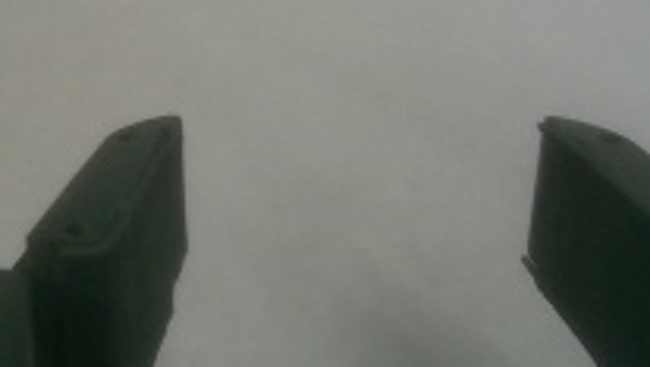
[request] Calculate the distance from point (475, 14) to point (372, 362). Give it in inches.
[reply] 4.0in
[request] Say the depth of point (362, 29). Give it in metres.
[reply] 0.188m
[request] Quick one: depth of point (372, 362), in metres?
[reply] 0.140m
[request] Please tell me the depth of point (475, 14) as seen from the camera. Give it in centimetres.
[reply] 18.8cm
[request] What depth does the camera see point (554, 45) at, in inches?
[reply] 7.1in
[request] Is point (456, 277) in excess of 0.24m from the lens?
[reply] No
